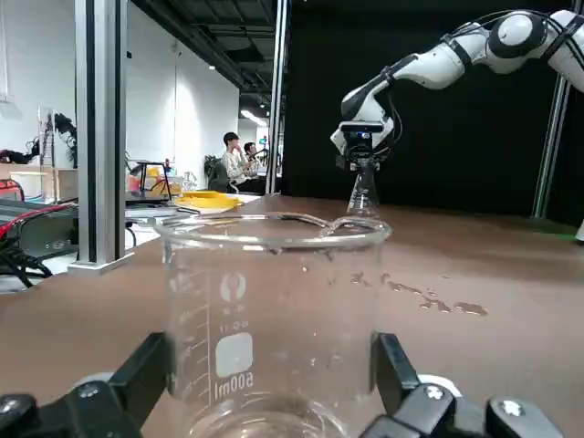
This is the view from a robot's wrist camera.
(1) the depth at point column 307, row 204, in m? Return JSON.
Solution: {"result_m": 1.30}
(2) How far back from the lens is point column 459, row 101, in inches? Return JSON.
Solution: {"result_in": 58}
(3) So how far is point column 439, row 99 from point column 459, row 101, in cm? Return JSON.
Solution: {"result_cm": 8}
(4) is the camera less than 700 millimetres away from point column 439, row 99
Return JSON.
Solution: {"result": false}
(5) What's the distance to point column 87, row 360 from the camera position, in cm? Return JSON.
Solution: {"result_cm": 25}
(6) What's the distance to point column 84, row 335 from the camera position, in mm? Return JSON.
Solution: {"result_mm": 279}
